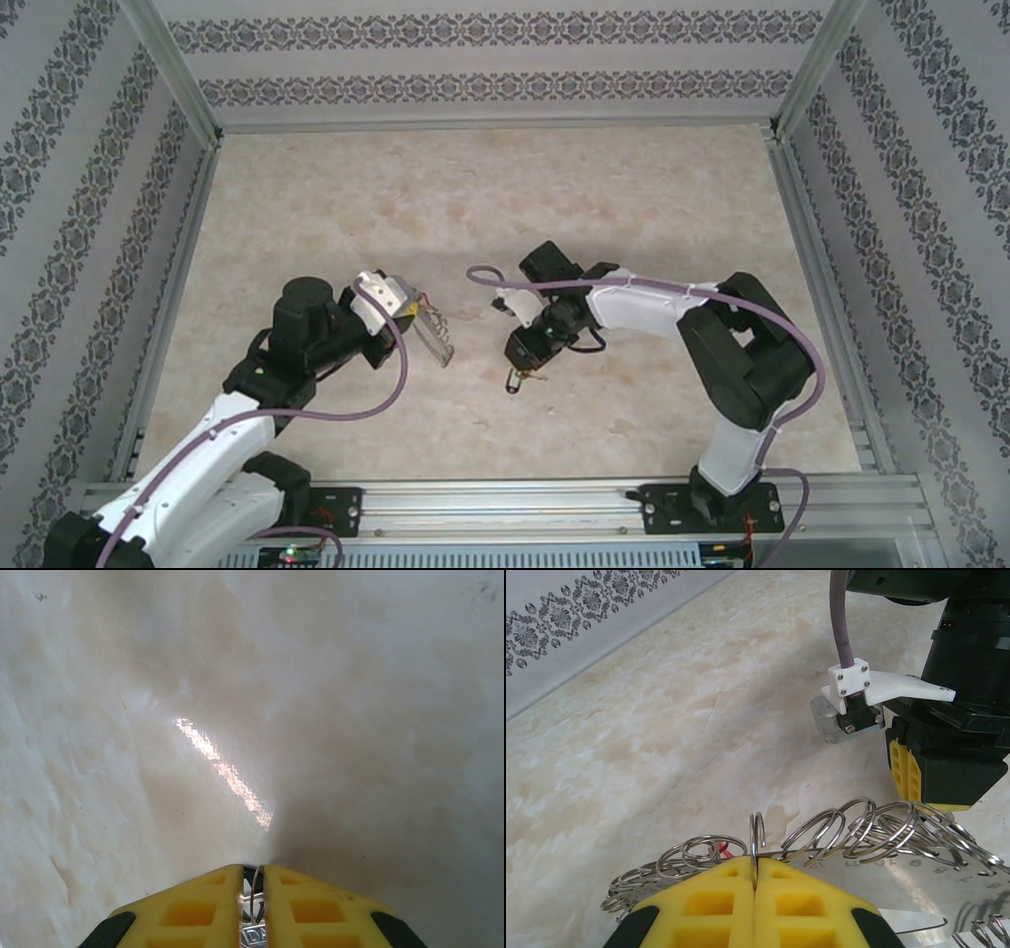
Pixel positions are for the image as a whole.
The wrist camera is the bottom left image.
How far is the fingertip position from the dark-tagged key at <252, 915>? 2.0 centimetres
